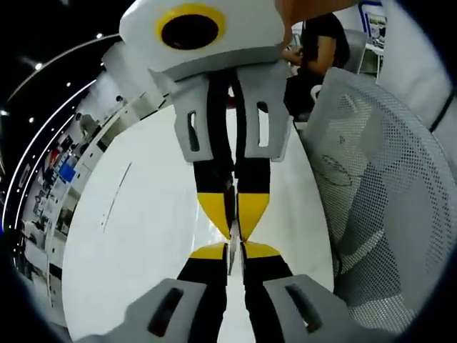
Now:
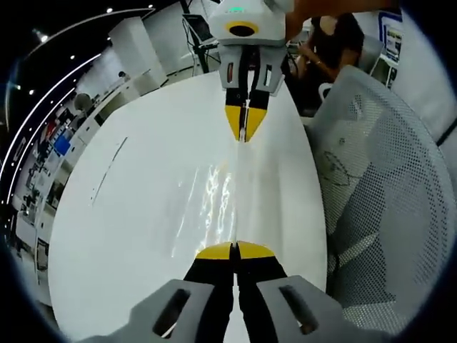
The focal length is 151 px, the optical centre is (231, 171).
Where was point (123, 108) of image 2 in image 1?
[123, 134]
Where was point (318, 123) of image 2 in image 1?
[311, 128]
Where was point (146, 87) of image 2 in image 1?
[144, 110]
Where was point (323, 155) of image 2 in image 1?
[321, 159]
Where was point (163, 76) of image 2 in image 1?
[160, 98]
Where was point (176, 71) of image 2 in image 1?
hidden
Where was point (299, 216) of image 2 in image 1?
[301, 221]
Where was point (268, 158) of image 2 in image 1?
hidden
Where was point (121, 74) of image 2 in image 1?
[118, 99]
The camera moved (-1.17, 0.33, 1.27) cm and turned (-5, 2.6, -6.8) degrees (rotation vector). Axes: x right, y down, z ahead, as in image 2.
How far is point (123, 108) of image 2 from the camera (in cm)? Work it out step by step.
In image 1: (123, 134)
Lens distortion: too large to triangulate
Estimated depth ~ 81.4 cm
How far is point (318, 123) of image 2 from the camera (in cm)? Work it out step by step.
In image 1: (311, 128)
Lens distortion: too large to triangulate
Estimated depth ~ 26.1 cm
